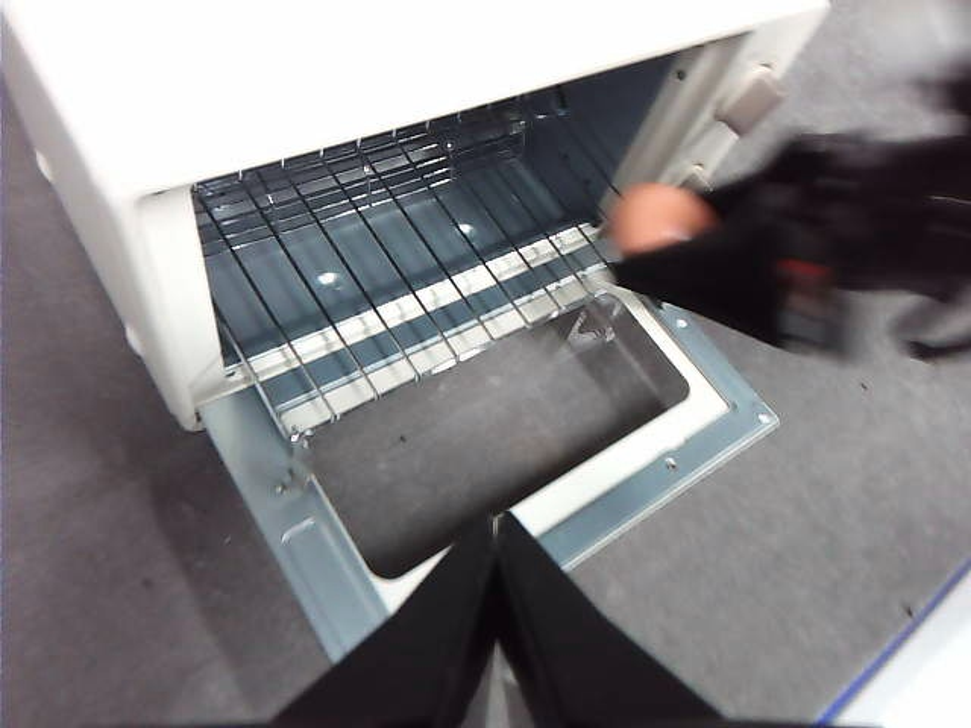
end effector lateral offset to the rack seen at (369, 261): Left by 81 millimetres
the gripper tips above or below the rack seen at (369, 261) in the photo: Below
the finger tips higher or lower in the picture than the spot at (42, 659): Higher
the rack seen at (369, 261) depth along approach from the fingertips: 321 millimetres
